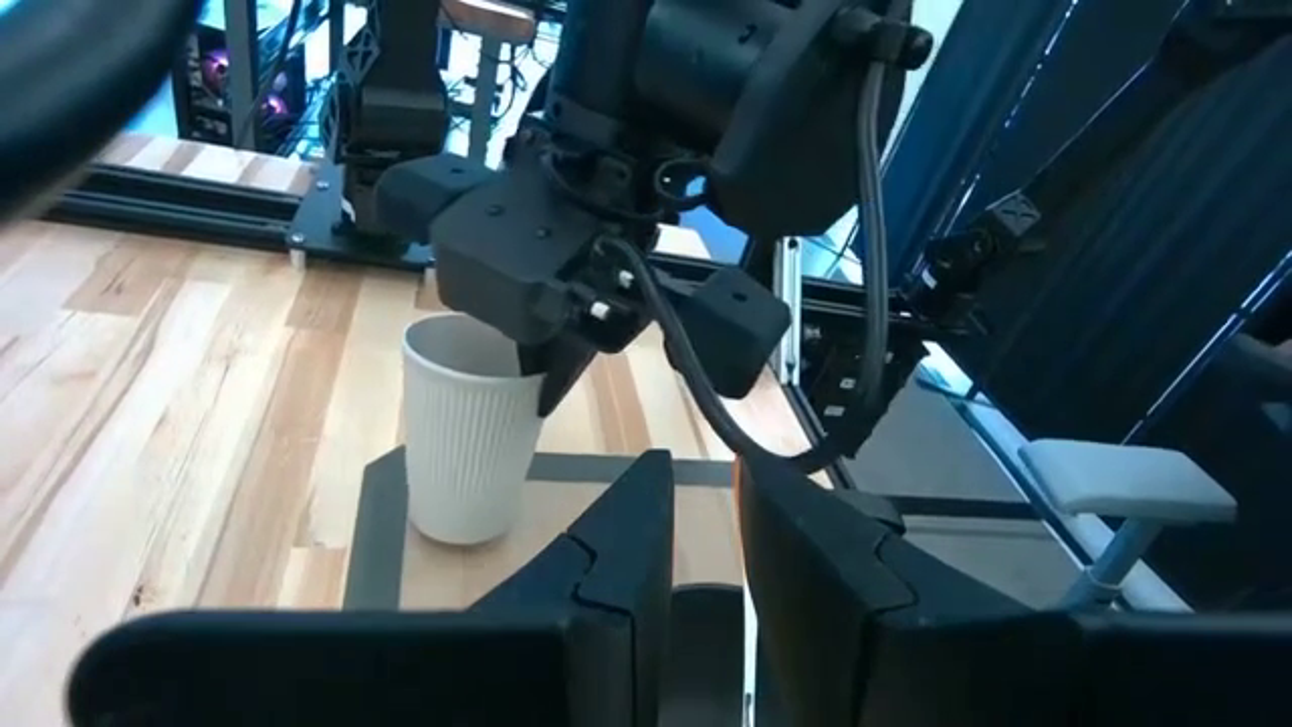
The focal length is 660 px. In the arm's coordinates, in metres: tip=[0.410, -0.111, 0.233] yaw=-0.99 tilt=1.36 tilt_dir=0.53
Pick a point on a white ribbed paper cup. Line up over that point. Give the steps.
White ribbed paper cup: at (465, 437)
Spot straight below the gripper: below the picture
Error right in the picture ~ -0.071 m
Error up in the picture ~ 0.171 m
Picture right, in the arm's axes = (cos(yaw), sin(yaw)) = (cos(-0.99), sin(-0.99)) = (0.549, -0.836)
Picture up, in the arm's axes = (-sin(yaw), cos(yaw)) = (0.836, 0.549)
Move = error right * picture right + error up * picture up = -0.071 * (0.549, -0.836) + 0.171 * (0.836, 0.549) = (0.104, 0.153) m
Target = tip + move = (0.410, -0.111) + (0.104, 0.153) = (0.514, 0.042) m
Distance to move = sqrt(0.104**2 + 0.153**2) = 0.185 m
Lined up before the move (within 0.02 m)? 0.185 >= 0.02, so no
